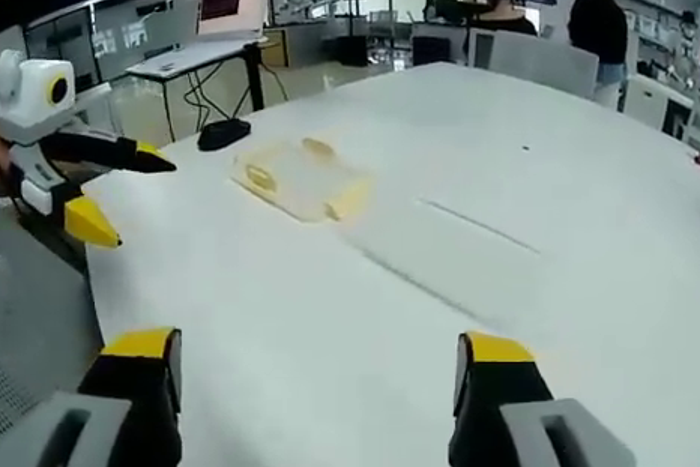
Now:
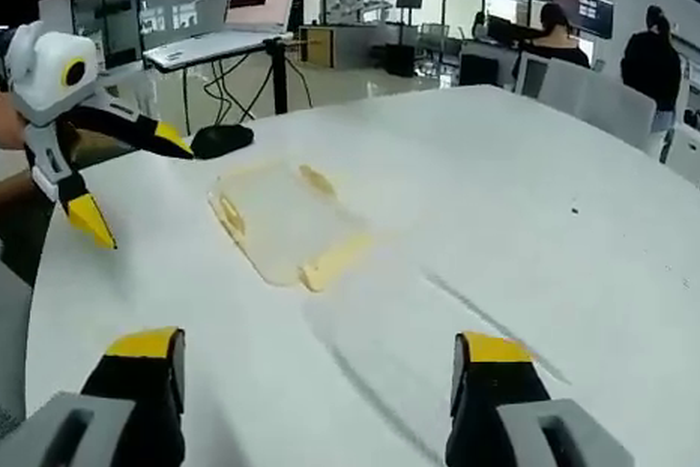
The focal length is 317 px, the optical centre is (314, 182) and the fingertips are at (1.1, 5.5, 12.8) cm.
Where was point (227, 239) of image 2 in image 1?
[257, 200]
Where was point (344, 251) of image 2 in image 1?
[355, 192]
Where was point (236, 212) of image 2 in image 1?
[267, 175]
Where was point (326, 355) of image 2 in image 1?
[361, 257]
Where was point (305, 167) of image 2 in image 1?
[308, 139]
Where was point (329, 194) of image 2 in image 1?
[332, 156]
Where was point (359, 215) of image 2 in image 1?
[360, 168]
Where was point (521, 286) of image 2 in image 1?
[498, 200]
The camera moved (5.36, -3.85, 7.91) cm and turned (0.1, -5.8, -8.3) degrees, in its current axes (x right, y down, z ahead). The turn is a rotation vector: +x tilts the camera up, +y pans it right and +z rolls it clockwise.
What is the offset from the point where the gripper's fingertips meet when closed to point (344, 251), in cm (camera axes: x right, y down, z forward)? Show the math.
Match in image 1: (355, 192)
Lens distortion: small
Without the rotation = (355, 192) rotated by (-0.1, 5.8, 8.3) degrees = (386, 201)
Shift in y = 201 - 251 = -50 px
Pixels from centre = 201 - 182 = 19 px
Depth = (focal length * move down - pixels from centre * move ahead) / shift = (317 * (-3.85) - 19 * 7.91) / (-50) = (-1220.45 - 150.29) / (-50) = -1370.74 / (-50) = 27.4 cm
Right of the camera ~ 2.7 cm
Down from the camera ~ 6.1 cm
From the fingertips = (right, down, depth) - fingertips = (2.7, 6.1, 27.4) - (1.1, 5.5, 12.8) = (1.6, 0.6, 14.6) cm
Between the fingers? no
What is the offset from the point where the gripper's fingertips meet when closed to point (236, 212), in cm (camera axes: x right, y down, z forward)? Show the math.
Match in image 1: (267, 175)
Lens distortion: small
Without the rotation = (267, 175) rotated by (-0.1, 5.8, 8.3) degrees = (301, 171)
Shift in x = 301 - 236 = 65 px
Pixels from centre = 301 - 314 = -13 px
Depth = (focal length * move right - pixels from centre * move ahead) / shift = (317 * 5.36 - (-13) * 7.91) / 65 = (1699.12 - (-102.83)) / 65 = 1801.95 / 65 = 27.7 cm
Right of the camera ~ -7.0 cm
Down from the camera ~ 2.7 cm
From the fingertips = (right, down, depth) - fingertips = (-7.0, 2.7, 27.7) - (1.1, 5.5, 12.8) = (-8.1, -2.8, 14.9) cm
Between the fingers? no
